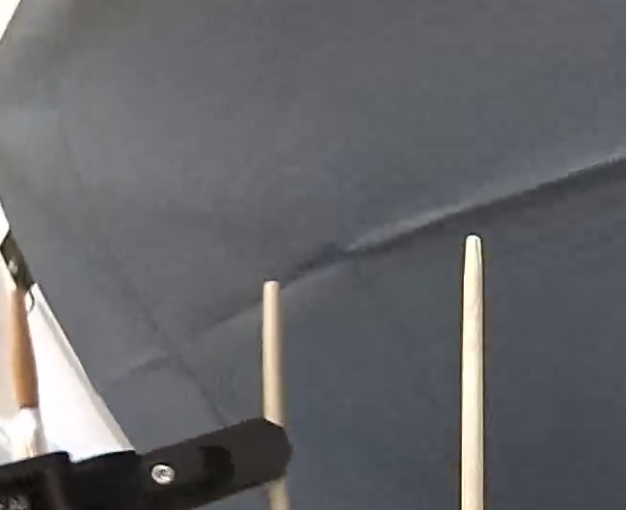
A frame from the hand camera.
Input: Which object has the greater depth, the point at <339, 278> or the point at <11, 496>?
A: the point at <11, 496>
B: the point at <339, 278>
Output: B
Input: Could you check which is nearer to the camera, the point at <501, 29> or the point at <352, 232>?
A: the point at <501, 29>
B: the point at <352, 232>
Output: A
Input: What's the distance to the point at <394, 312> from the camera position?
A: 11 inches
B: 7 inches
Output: A
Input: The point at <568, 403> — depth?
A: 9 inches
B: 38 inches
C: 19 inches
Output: A
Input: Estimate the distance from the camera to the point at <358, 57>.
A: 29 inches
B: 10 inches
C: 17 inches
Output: B
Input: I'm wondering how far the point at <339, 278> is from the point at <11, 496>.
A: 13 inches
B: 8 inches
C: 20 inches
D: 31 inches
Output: B
